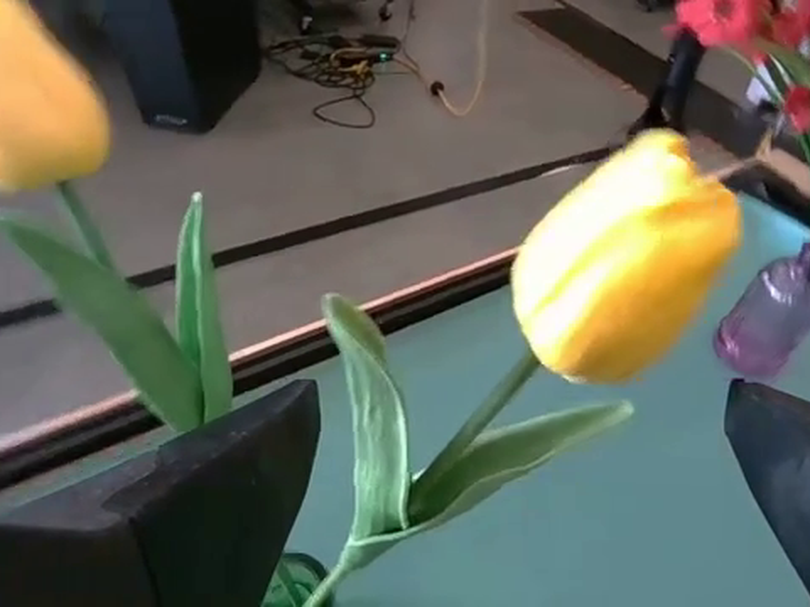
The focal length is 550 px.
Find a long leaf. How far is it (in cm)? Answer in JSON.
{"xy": [93, 294], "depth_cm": 15.4}
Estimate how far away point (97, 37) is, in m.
2.453
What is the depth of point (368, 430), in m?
0.137
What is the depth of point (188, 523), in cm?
6.5
